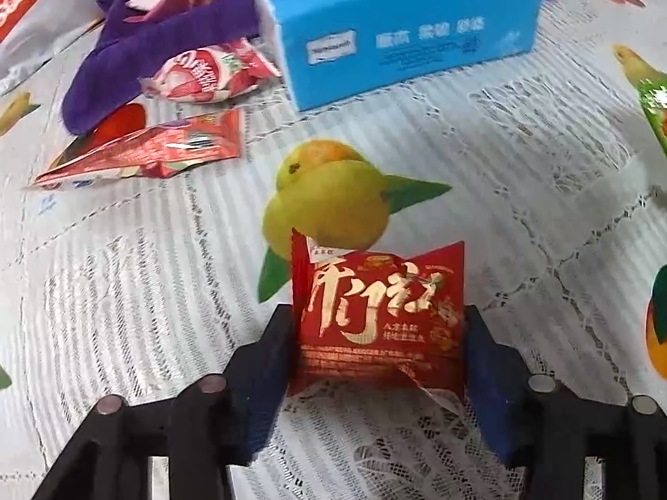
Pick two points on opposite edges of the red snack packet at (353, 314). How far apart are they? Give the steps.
True size ≈ 5.1 cm
Endpoints: (294, 313), (463, 317)
Size in the image = √((463 − 294)² + (317 − 313)²) = 169 px
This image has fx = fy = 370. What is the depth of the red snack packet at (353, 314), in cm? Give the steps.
Distance from the camera = focal length × true size / size in the image = 370 × 5.1 / 169 = 11.2 cm
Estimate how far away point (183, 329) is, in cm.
12.4
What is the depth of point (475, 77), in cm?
19.2
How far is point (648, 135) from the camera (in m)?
0.17
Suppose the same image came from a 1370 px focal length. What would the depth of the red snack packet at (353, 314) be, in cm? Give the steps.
Distance from the camera = focal length × true size / size in the image = 1370 × 5.1 / 169 = 41.3 cm
